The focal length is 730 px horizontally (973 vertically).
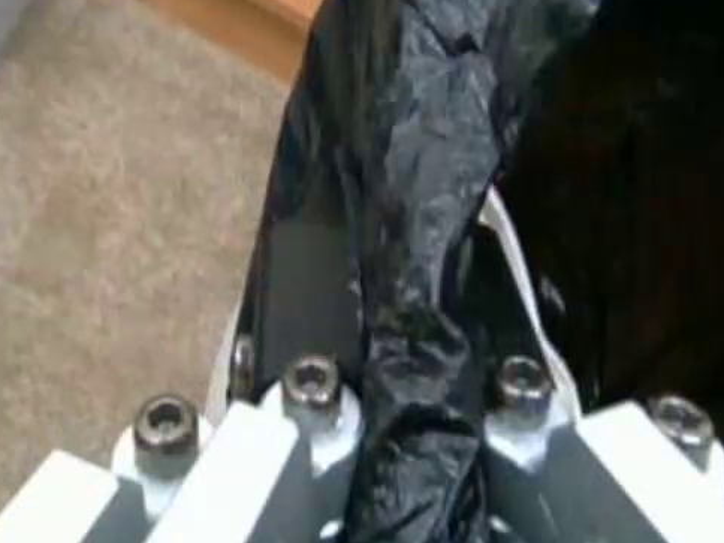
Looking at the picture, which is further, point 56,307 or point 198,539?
point 56,307

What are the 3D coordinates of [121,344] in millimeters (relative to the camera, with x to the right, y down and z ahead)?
(-161, 37, 487)

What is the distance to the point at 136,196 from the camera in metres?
0.557

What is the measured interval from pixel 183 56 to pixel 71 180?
0.163 metres

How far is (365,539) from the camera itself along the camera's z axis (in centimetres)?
9.2

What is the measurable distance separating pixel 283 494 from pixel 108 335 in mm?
437

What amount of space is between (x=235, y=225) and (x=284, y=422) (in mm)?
501

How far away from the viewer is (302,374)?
0.094 meters

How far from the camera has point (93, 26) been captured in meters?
0.640

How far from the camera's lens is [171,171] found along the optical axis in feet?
1.910

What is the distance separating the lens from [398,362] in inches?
3.79

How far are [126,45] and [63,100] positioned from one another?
8.3 cm

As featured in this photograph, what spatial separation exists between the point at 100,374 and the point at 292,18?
1.007 feet

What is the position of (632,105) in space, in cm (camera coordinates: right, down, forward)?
(8.1, -3.8, 22.8)

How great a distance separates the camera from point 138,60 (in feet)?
2.090

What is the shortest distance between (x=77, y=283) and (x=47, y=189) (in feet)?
0.231

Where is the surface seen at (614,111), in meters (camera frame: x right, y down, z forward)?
(0.076, -0.037, 0.228)

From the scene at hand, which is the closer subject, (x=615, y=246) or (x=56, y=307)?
(x=615, y=246)

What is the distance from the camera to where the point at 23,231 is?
503mm

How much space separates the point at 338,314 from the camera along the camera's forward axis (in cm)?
10.3

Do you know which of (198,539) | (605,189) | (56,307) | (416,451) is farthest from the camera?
(56,307)

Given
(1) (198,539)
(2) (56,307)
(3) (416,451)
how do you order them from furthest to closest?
(2) (56,307) → (3) (416,451) → (1) (198,539)
